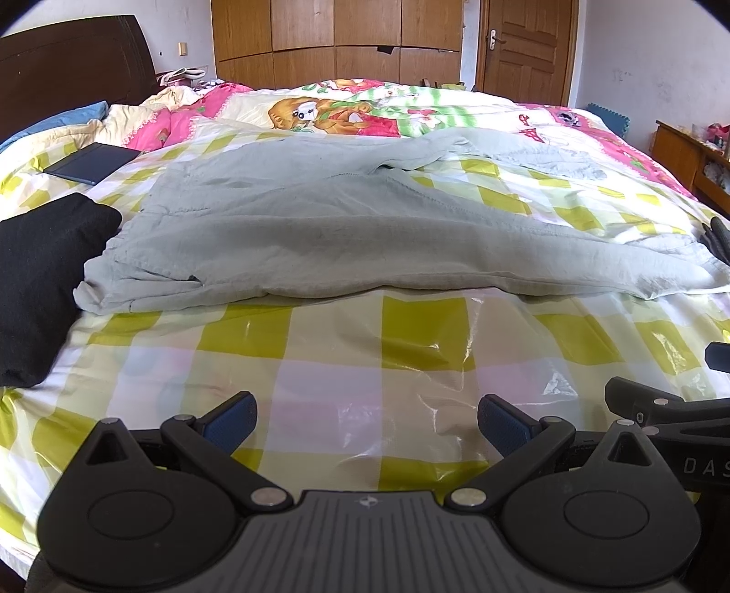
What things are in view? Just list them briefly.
Bed, grey garment, checked sheet, floral bedding, black cloth item, dark flat object, cabinets, door, gripper.
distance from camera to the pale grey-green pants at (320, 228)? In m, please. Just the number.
0.275
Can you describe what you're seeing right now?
I see a bedroom with a pale grey garment spread out on a bed covered by a checked sheet, with my black gripper in the foreground and wooden cabinets and a door at the back.
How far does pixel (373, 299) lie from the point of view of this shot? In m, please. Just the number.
0.227
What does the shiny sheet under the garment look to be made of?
It looks like it's made of plastic.
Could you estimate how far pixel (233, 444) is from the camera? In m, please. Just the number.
0.117
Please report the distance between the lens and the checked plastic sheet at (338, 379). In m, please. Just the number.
0.184
